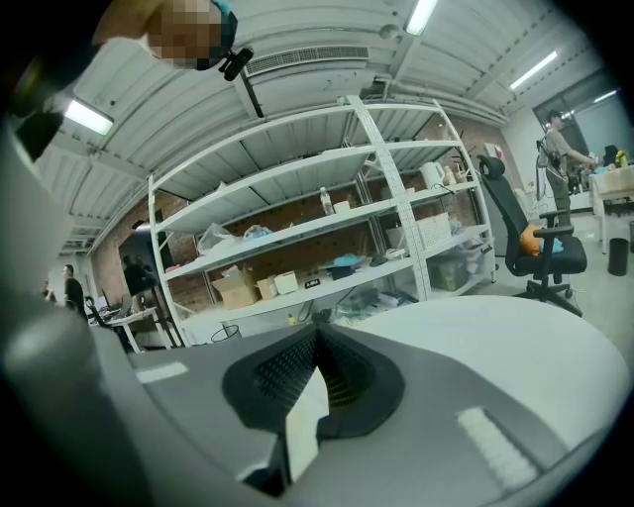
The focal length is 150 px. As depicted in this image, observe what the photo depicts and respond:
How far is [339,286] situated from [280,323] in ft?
3.21

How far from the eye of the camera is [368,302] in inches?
50.06

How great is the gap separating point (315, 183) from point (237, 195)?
2.191 feet

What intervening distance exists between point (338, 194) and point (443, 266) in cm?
119.0

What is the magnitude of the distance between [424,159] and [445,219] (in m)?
0.81

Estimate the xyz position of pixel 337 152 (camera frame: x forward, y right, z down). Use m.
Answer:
(0.885, 0.121, -0.661)

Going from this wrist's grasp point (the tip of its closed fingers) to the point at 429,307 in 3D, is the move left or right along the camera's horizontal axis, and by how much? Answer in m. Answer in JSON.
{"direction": "right", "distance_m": 0.261}

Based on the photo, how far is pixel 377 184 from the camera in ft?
4.87

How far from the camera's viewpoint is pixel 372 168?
1.27 meters

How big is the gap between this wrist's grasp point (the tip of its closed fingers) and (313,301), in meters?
1.46

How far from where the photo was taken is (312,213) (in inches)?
60.11

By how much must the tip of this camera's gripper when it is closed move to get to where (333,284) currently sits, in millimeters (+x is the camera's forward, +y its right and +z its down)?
(823, 97, 156)

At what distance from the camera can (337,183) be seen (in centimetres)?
142.5

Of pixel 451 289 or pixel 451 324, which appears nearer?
pixel 451 324

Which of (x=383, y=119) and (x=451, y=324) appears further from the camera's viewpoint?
(x=383, y=119)

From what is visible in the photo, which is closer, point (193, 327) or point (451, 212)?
point (193, 327)

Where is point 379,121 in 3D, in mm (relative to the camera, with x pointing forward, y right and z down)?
(1082, 568, -1219)

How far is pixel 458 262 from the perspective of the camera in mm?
925

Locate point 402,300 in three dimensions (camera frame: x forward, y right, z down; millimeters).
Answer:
(1098, 680, 399)

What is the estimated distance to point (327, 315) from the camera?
4.317 feet

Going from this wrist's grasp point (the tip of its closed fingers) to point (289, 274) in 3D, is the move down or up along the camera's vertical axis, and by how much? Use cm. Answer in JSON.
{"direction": "down", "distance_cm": 10.4}

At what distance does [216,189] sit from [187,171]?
0.50 metres

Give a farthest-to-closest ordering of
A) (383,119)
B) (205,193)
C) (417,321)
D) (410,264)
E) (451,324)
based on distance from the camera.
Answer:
(205,193) → (383,119) → (410,264) → (417,321) → (451,324)

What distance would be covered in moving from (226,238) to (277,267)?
65.9cm

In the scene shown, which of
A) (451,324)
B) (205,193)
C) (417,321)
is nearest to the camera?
(451,324)

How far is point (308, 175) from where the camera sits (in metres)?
1.09

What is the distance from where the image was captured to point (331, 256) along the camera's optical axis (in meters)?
1.54
